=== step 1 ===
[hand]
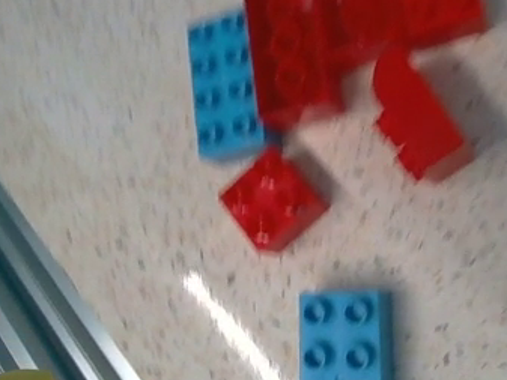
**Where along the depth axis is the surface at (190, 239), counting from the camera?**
0.27m.

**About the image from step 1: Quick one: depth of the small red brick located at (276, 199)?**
0.23m.

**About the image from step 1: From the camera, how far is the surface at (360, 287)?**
0.24m.

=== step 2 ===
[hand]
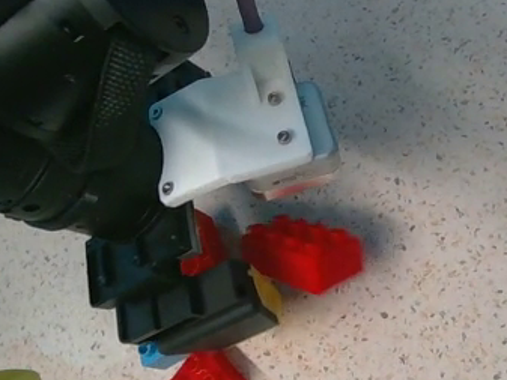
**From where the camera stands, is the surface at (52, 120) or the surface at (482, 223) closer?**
The surface at (52, 120).

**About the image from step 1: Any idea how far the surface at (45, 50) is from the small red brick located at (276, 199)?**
0.18m.

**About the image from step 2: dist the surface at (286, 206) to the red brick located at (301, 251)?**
0.07m.

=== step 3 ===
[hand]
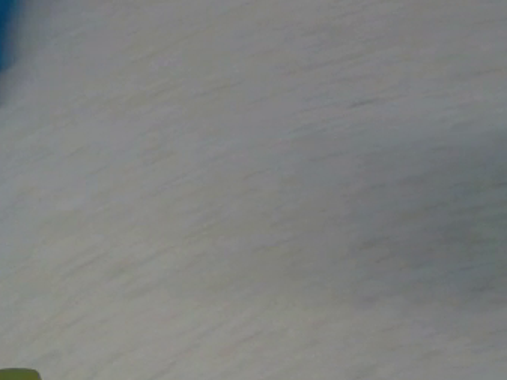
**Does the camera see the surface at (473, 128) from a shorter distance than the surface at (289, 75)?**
Yes.

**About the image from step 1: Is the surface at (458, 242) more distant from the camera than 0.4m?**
No.

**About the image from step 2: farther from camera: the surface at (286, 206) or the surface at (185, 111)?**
The surface at (286, 206).

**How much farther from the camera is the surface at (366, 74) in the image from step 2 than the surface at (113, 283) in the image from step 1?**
0.07m.

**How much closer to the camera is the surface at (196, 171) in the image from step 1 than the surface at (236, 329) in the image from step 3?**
0.04m.

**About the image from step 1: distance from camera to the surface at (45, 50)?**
0.34m.

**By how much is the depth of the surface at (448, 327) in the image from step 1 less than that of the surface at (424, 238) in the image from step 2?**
0.09m.

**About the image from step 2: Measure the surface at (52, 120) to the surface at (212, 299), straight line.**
0.11m.

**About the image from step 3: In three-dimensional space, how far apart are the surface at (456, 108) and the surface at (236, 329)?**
0.18m.

